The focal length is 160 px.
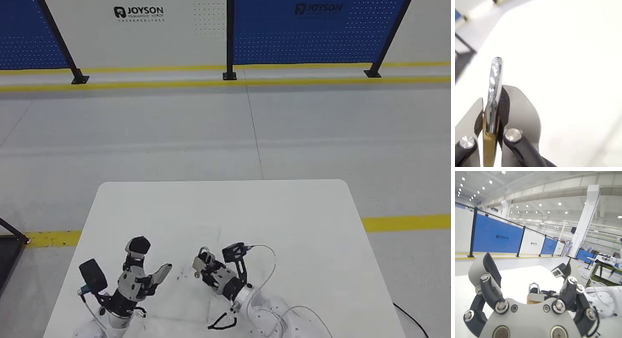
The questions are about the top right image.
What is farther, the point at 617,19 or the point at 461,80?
the point at 461,80

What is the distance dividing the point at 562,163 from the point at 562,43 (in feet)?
0.688

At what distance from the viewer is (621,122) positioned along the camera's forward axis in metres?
0.186

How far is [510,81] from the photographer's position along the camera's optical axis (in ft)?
1.106

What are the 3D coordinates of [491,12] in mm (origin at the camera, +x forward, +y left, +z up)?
(2910, 852, 1295)

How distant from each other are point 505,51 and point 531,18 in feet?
0.369

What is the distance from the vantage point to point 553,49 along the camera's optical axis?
32.1cm

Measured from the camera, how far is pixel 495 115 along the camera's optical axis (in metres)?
0.092

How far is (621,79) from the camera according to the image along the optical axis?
0.711 ft

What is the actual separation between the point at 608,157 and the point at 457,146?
154 mm

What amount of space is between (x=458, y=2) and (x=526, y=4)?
12.038 ft

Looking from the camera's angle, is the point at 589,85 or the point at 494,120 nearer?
the point at 494,120

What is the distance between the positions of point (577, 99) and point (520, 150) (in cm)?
16.7

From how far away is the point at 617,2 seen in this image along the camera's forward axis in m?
0.300

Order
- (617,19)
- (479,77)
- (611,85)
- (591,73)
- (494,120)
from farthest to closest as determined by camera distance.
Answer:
(479,77)
(617,19)
(591,73)
(611,85)
(494,120)

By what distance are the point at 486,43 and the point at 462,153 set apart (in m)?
0.525

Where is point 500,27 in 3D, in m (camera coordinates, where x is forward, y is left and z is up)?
(0.550, 0.132, 0.189)

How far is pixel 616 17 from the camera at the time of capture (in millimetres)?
282

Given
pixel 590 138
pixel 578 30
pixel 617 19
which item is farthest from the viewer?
pixel 578 30

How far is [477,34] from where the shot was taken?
2776 mm

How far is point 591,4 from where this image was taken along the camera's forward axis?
33.7cm

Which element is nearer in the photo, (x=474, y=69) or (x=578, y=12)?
(x=578, y=12)

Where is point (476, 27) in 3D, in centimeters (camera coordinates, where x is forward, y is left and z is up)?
(298.9, 117.5, 107.1)
